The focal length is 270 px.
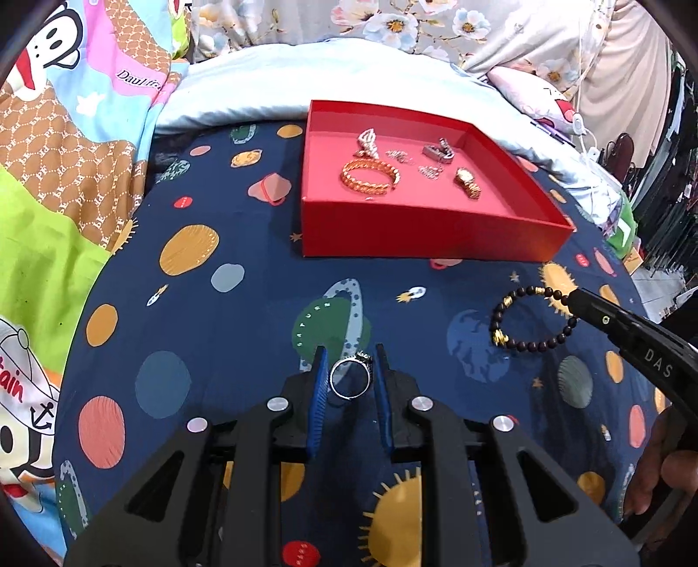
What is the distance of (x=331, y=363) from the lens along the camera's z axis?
14.6cm

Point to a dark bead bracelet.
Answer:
[530, 321]

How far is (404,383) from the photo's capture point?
0.090 m

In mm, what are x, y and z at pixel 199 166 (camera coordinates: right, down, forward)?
(-177, -138, 259)

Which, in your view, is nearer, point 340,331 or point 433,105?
point 340,331

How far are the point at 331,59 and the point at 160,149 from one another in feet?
2.067

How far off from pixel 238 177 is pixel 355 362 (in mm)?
216

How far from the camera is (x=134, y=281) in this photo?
0.157 meters

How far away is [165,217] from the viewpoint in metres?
0.202

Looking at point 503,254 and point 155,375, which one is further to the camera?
point 503,254

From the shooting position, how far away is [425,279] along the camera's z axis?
0.619 feet

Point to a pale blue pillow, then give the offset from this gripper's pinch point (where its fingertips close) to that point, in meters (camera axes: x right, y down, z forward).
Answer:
(244,100), offset (-0.152, -0.300, 0.172)

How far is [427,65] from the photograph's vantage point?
761 millimetres

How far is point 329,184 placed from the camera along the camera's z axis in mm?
243

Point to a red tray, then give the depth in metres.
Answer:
(415, 242), 0.183 metres

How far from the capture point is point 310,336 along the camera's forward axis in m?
0.154

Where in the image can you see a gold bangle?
[370, 175]

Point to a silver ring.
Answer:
(350, 378)

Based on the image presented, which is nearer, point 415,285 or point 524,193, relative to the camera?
point 415,285

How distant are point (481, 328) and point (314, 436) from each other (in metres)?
0.144

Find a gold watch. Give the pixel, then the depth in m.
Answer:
(468, 181), 0.270 m

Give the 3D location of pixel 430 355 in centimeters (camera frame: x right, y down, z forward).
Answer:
(5.0, 4.4, 15.5)

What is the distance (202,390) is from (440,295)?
0.165 meters
